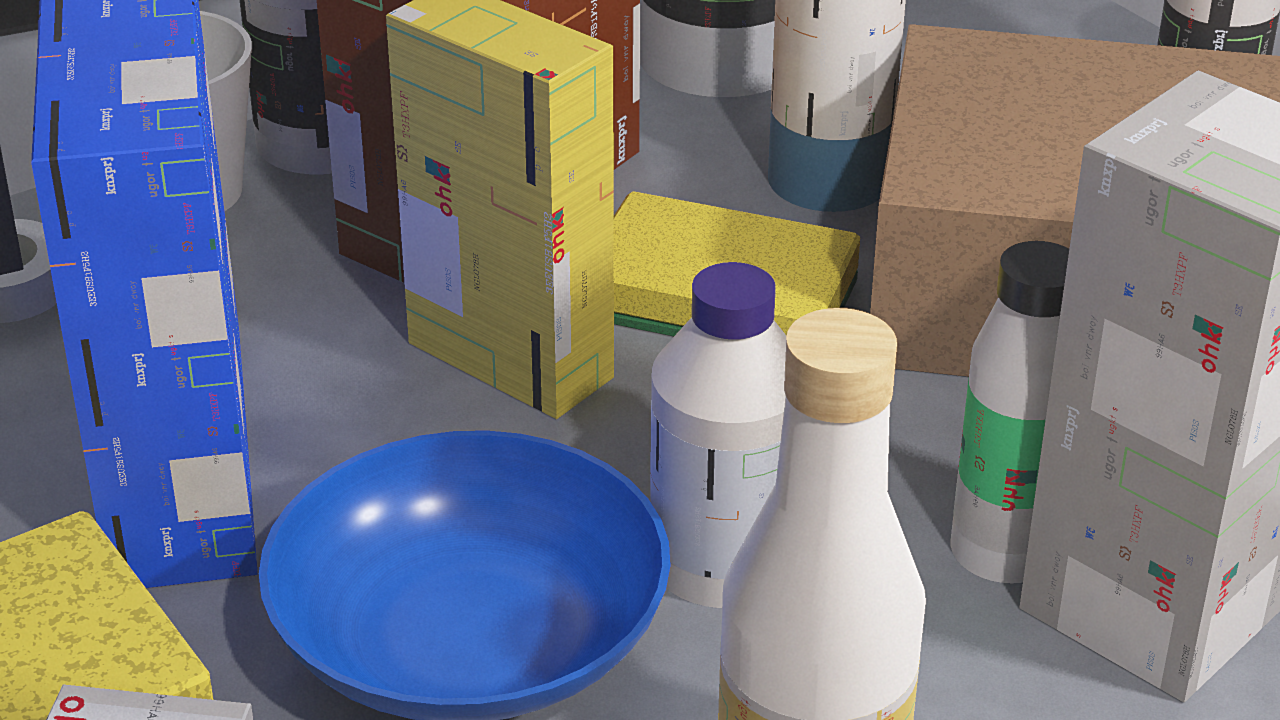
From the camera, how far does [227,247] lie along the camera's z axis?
966 millimetres

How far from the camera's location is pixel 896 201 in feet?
3.113

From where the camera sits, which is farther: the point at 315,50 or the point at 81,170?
the point at 315,50

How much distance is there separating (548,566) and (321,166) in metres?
0.316

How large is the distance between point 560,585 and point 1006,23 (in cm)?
51.4

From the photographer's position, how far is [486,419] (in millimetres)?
969

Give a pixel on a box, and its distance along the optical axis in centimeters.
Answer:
[145, 282], 80.1 centimeters

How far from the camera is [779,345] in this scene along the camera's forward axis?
830mm

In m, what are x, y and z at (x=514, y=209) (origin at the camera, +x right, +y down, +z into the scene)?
(-0.050, -0.060, 0.920)

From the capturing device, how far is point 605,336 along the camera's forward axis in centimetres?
97.3

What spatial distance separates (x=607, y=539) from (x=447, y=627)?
0.230ft

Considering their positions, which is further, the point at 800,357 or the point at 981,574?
the point at 981,574

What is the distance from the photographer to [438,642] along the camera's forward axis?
855mm

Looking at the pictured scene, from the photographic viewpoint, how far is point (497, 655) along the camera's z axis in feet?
2.786

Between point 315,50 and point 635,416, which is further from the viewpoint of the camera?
point 315,50

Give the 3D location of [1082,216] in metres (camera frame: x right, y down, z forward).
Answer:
(0.148, -0.048, 0.767)

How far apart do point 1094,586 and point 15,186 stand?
1.752 metres

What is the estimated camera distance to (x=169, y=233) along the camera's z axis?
2.596 ft
